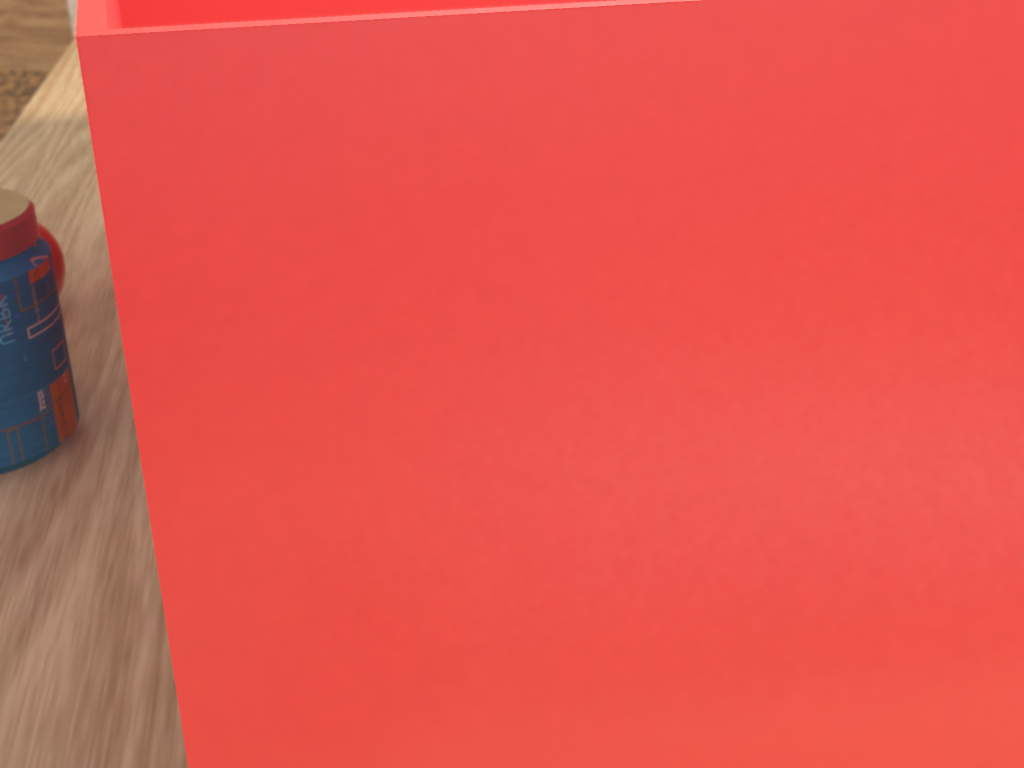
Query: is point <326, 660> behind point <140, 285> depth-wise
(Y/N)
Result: Y
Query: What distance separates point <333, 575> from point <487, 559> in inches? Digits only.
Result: 1.3
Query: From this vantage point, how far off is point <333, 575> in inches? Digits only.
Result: 10.0
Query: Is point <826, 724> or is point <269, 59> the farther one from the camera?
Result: point <826, 724>
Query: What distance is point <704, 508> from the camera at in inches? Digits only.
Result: 10.8
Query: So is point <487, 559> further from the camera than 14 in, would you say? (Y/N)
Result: N
